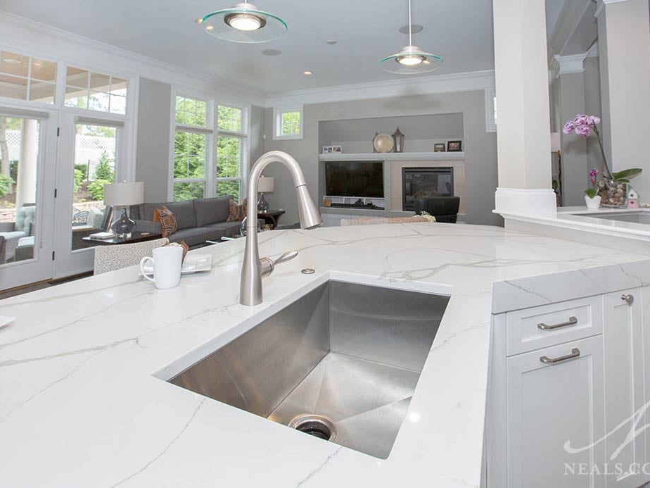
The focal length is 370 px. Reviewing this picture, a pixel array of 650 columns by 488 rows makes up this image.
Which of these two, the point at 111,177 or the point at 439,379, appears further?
the point at 111,177

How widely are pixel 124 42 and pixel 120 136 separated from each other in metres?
1.19

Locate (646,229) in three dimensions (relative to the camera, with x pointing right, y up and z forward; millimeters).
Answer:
(1218, 56, 1431)

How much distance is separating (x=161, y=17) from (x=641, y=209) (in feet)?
15.4

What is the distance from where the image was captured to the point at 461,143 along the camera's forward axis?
261 inches

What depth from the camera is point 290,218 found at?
7618 millimetres

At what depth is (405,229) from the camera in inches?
88.8

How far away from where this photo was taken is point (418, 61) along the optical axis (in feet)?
9.53

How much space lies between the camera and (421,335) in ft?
3.77

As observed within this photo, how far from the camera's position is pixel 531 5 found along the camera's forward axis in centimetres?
221

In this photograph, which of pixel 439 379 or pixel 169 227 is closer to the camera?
pixel 439 379

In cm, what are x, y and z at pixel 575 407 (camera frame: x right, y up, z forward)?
(85, -55, 128)

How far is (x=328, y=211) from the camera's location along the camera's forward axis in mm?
7493

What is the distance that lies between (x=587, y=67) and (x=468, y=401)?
5.56 metres

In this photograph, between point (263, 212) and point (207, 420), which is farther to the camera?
point (263, 212)

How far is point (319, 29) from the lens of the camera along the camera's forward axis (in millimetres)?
4203

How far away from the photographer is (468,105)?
6.14 meters

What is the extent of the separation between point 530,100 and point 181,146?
5.30m

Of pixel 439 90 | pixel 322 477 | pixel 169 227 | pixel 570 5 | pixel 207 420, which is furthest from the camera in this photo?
pixel 439 90

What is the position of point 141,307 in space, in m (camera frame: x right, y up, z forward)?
(-0.46, -0.16, 0.93)

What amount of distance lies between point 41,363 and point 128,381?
191mm

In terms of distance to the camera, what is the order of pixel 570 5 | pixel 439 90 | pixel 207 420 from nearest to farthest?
pixel 207 420 → pixel 570 5 → pixel 439 90

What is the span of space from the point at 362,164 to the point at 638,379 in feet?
20.4
